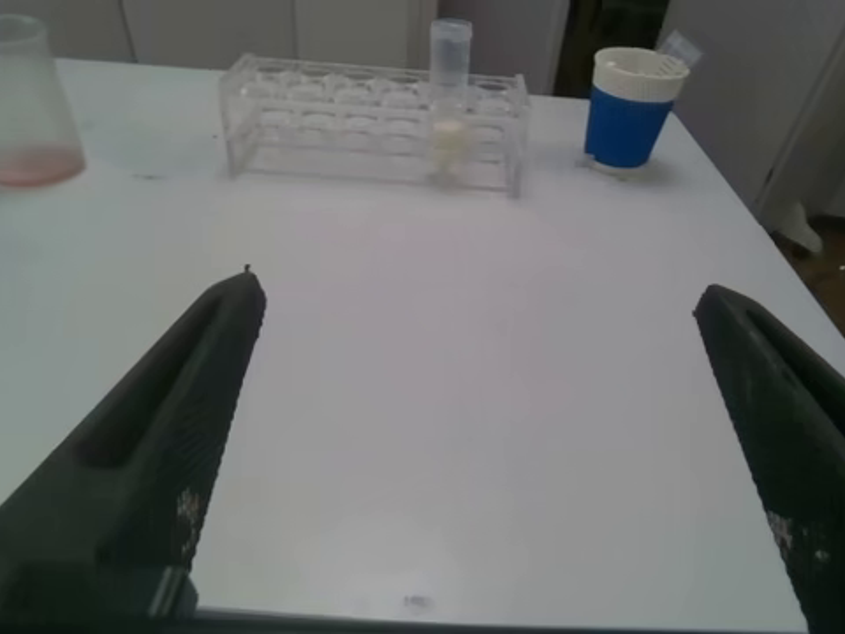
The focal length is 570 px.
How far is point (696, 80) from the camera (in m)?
1.46
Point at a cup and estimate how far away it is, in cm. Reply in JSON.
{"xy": [638, 73], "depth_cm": 49.3}
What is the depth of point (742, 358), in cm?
9.8
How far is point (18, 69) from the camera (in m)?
0.39
